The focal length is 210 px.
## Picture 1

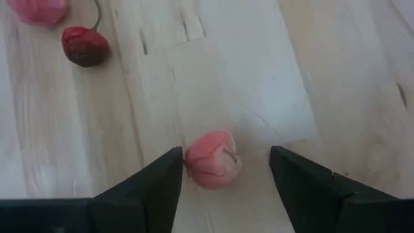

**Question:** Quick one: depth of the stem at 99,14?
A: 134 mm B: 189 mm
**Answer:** A: 134 mm

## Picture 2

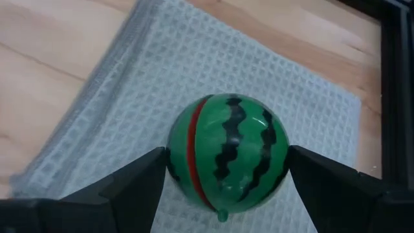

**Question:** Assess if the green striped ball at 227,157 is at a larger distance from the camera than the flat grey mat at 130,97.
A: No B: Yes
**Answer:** A: No

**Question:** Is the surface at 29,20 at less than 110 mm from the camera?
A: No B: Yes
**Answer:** A: No

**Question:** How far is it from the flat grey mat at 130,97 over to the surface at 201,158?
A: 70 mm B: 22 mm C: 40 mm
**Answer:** A: 70 mm

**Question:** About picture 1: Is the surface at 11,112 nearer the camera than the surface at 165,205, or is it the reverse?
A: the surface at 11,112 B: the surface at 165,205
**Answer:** B: the surface at 165,205

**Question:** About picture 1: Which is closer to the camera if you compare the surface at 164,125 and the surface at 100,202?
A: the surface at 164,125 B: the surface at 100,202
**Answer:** B: the surface at 100,202

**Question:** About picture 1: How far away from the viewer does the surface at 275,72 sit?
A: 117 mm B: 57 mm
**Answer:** A: 117 mm

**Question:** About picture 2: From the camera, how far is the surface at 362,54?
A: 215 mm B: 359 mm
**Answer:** A: 215 mm

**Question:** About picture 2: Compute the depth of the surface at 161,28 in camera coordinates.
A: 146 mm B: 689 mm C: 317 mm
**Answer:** A: 146 mm

